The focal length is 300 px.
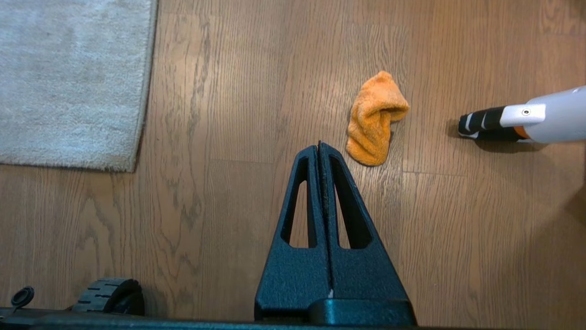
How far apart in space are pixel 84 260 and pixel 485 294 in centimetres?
78.4

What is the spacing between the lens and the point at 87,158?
57.0cm

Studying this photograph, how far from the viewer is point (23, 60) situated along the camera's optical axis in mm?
601

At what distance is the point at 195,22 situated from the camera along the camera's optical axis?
1.976ft

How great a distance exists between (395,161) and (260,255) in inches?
12.55

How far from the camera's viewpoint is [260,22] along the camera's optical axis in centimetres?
59.8

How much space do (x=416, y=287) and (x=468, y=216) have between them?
168 millimetres

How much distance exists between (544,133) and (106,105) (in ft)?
2.559

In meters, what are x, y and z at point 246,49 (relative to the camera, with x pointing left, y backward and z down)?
(0.089, -0.595, -0.236)

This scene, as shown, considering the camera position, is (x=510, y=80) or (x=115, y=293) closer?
(x=115, y=293)

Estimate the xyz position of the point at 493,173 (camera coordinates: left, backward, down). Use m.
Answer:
(-0.398, -0.559, 0.017)

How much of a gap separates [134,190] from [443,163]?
0.613m

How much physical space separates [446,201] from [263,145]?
37.3 cm

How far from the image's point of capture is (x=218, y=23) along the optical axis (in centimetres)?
60.0

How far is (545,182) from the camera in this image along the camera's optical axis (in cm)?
55.6

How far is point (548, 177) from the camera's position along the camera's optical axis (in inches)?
21.91

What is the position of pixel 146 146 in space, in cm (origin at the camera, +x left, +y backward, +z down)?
(28.9, -58.9, -3.7)

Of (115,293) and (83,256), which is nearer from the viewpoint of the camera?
(115,293)

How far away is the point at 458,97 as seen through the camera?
573mm

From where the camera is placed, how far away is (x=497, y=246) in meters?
0.549
